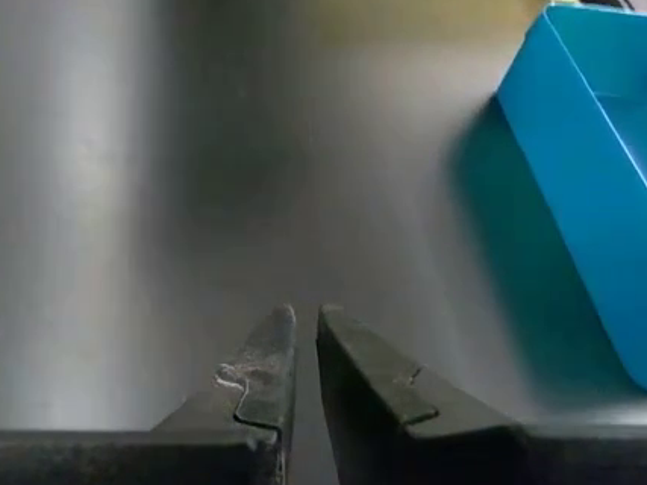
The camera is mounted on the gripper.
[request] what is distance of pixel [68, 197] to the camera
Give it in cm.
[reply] 24.6 centimetres
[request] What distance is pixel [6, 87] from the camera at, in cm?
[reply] 26.8 centimetres
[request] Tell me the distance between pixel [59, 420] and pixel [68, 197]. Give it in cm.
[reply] 11.3 centimetres
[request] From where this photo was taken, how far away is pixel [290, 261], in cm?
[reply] 26.8 centimetres
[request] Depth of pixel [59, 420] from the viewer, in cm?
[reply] 19.6 centimetres
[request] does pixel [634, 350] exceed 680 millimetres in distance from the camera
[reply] nope
